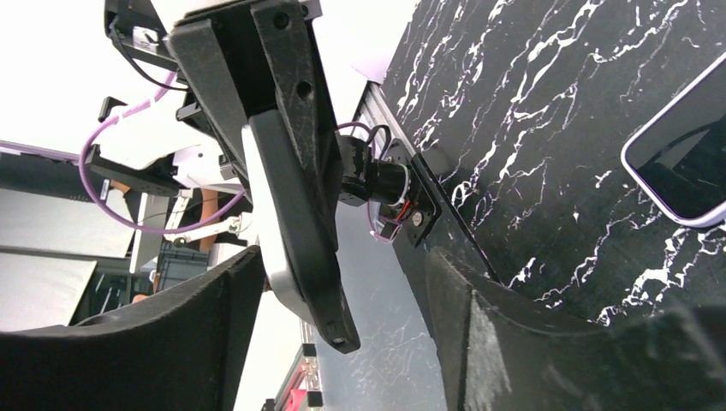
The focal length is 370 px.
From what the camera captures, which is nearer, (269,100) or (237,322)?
(237,322)

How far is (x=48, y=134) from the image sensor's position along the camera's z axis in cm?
69.2

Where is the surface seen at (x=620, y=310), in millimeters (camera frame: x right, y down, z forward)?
(180, 71, 257)

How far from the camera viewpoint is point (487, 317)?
0.256ft

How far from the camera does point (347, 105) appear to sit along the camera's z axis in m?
0.805

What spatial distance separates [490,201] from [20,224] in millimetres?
3674

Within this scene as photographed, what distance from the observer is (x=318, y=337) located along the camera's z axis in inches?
31.81

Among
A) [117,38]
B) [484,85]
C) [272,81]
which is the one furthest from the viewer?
[484,85]

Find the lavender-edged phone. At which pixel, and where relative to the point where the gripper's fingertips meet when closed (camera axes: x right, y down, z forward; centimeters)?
(685, 163), offset (20.6, -4.6, 7.7)

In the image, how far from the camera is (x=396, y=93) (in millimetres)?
657

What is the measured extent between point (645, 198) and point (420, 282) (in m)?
0.280

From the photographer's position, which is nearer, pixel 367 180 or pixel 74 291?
pixel 367 180

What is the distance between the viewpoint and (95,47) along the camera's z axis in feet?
2.032

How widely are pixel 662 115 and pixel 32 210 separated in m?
3.866

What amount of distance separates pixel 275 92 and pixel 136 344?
15.4 cm

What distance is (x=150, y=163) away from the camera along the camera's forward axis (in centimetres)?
44.2

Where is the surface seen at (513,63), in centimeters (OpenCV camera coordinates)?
(16.2, -15.8, 39.9)

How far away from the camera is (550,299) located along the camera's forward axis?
0.308 meters
